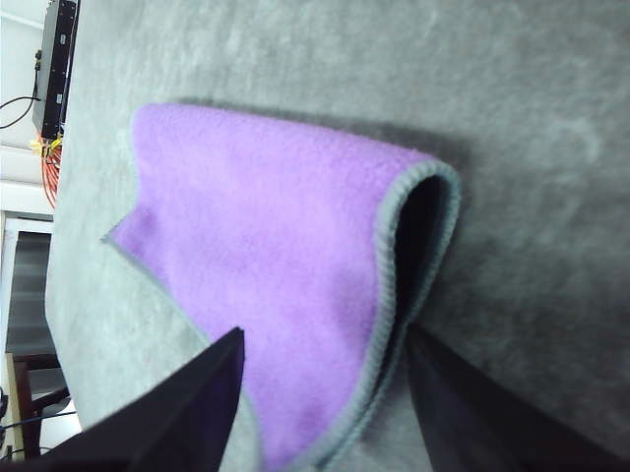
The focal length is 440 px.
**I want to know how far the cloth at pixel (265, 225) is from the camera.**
About 18.3 centimetres

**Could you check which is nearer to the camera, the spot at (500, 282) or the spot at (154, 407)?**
The spot at (154, 407)

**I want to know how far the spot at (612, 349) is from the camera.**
About 9.0 centimetres

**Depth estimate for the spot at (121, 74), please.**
About 43.3 centimetres

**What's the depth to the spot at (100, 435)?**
About 7.3 centimetres

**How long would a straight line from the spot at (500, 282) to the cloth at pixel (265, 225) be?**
About 10.0 centimetres

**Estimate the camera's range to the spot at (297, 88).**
About 18.9 centimetres

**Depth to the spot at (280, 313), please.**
About 17.0 centimetres

